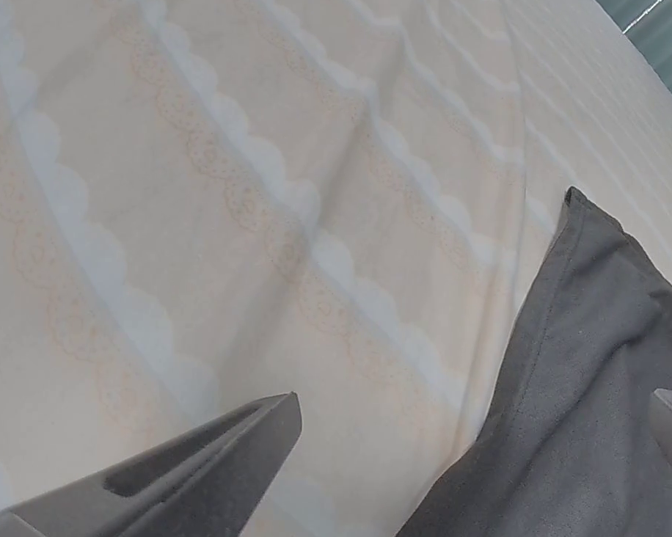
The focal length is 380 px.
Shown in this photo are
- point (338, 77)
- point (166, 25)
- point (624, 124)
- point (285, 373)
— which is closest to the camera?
point (285, 373)

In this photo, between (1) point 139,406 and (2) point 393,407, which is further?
(2) point 393,407

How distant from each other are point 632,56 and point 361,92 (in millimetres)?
955

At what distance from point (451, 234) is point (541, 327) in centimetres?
7.2

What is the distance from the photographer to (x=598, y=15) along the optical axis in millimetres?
699

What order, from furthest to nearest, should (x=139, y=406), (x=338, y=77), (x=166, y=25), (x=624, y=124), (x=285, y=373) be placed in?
(x=624, y=124) → (x=338, y=77) → (x=166, y=25) → (x=285, y=373) → (x=139, y=406)

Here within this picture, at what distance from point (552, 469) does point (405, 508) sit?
3.01 inches

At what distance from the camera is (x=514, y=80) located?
287 mm

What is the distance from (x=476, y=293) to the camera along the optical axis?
7.40 inches

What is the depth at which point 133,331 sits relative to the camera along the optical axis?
0.427 ft

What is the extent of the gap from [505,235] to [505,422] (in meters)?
0.109

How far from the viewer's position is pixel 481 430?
15.6cm

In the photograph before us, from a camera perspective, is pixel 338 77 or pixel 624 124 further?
pixel 624 124

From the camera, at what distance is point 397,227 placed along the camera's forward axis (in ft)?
0.611

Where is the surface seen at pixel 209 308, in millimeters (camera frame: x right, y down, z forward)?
(-45, 15, 141)

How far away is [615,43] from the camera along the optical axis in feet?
2.087

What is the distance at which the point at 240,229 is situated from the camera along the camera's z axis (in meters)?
0.155

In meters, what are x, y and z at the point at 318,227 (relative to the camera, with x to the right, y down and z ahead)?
(-0.008, -0.017, 0.170)

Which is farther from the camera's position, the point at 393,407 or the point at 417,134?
the point at 417,134

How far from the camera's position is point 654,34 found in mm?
919

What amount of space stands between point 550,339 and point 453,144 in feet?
0.438

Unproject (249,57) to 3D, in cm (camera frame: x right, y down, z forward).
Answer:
(-5.1, -10.8, 19.0)

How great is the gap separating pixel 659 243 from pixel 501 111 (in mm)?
227
